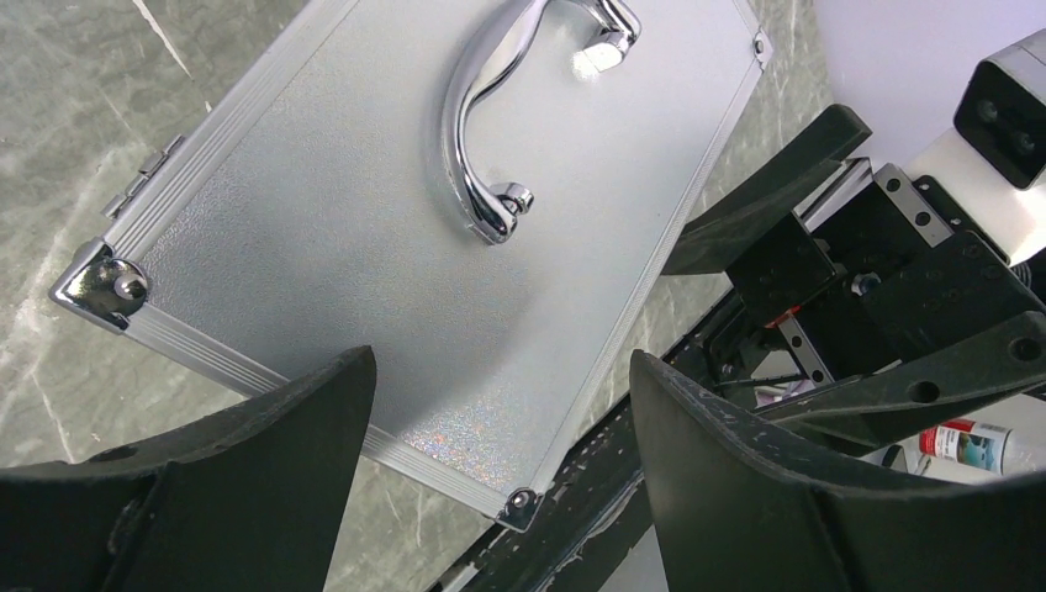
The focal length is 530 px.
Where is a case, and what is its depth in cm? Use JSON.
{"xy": [313, 237], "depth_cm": 14.1}
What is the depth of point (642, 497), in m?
0.461
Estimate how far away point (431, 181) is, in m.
0.159
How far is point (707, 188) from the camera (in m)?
0.489
